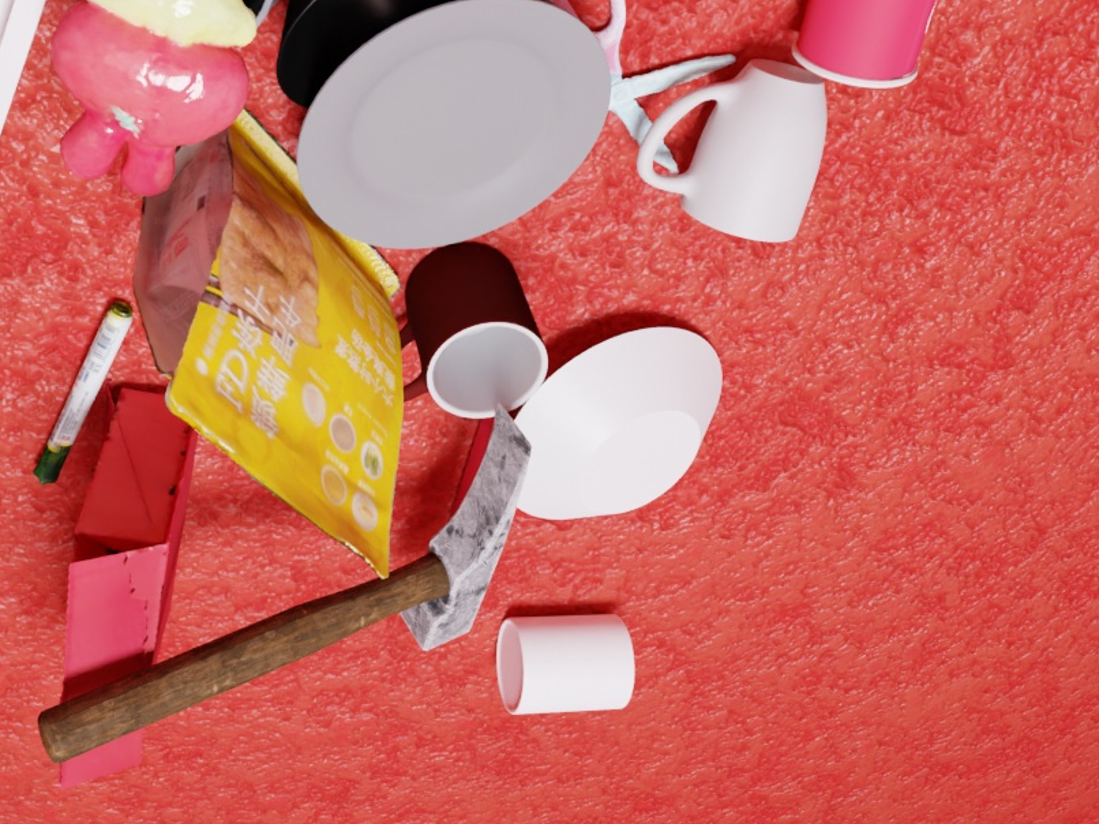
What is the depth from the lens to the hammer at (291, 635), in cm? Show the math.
Edge pixels: (58, 763), (530, 448)
Real span across the view ≈ 33.7 cm
Span in pixels = √((530 - 58)² + (763 - 448)²) = 567 px
Focal length ≈ 1250 px
Depth = focal length × real span / span in pixels = 1250 × 33.7 / 567 = 74.3 cm
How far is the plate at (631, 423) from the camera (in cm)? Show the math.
Edge pixels: (515, 419), (712, 419)
Real span across the view ≈ 13.4 cm
Span in pixels = 712 - 515 = 197 px
Depth = focal length × real span / span in pixels = 1250 × 13.4 / 197 = 85.0 cm
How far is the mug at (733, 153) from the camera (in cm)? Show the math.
Edge pixels: (638, 150), (823, 150)
Real span across the view ≈ 10.7 cm
Span in pixels = 823 - 638 = 185 px
Depth = focal length × real span / span in pixels = 1250 × 10.7 / 185 = 72.3 cm
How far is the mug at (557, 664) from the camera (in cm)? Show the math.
Edge pixels: (497, 664), (634, 664)
Real span across the view ≈ 11.1 cm
Span in pixels = 634 - 497 = 137 px
Depth = focal length × real span / span in pixels = 1250 × 11.1 / 137 = 101.3 cm
